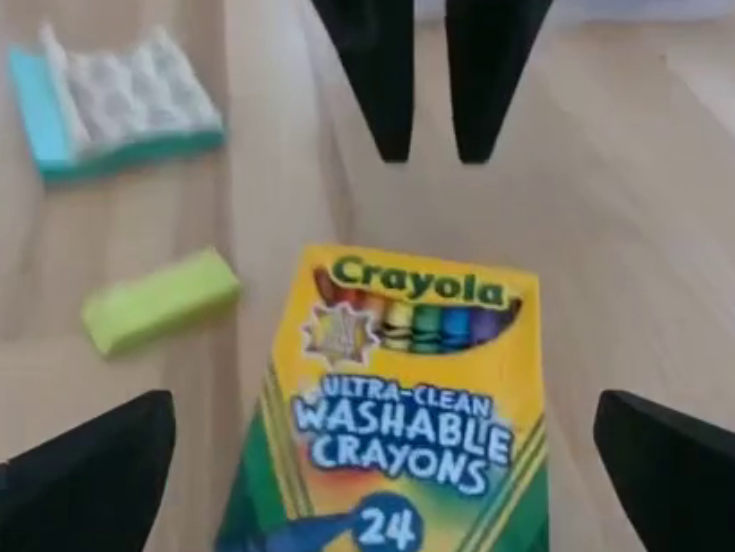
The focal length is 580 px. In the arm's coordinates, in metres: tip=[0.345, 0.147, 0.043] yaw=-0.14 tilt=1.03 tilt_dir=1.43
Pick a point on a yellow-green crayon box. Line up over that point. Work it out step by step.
Yellow-green crayon box: at (384, 531)
Going straight down, the gripper lands at: (375, 474)
Offset right in the image ~ 0.002 m
Offset up in the image ~ -0.013 m
Image right, in the arm's axes = (cos(yaw), sin(yaw)) = (cos(-0.14), sin(-0.14)) = (0.990, -0.140)
Image up, in the arm's axes = (-sin(yaw), cos(yaw)) = (0.140, 0.990)
Move = offset right * image right + offset up * image up = 0.002 * (0.990, -0.140) + (-0.013) * (0.140, 0.990) = (0.000, -0.013) m
Target = tip + move = (0.345, 0.147) + (0.000, -0.013) = (0.345, 0.134) m
Length of the move = sqrt(0.000**2 + (-0.013)**2) = 0.013 m
Lined up before moving (within 0.02 m)? 0.013 < 0.02, so yes
